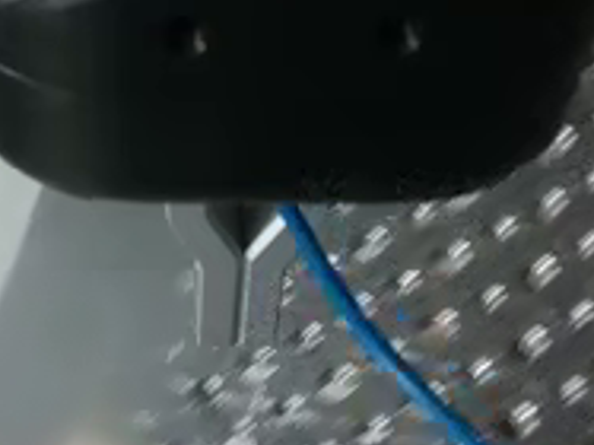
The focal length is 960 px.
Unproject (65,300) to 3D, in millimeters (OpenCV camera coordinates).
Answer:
(-61, 20, 250)

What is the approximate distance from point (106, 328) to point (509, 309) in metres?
0.10

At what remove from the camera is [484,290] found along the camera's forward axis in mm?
248

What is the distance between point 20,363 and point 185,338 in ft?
0.14

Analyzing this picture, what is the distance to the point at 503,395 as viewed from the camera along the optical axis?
0.23 metres

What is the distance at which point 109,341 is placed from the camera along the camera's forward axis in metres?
0.24

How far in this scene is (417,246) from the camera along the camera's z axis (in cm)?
25.5

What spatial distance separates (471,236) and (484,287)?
0.049 ft

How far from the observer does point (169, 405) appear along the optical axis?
234mm

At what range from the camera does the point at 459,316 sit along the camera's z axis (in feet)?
0.80

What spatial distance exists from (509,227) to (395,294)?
3.5cm

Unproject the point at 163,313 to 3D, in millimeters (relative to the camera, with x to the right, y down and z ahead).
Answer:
(-34, 23, 247)

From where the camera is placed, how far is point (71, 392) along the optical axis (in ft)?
0.78

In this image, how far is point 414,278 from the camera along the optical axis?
0.25 meters

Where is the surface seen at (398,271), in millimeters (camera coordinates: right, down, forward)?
(26, 13, 251)

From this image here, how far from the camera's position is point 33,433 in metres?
0.23
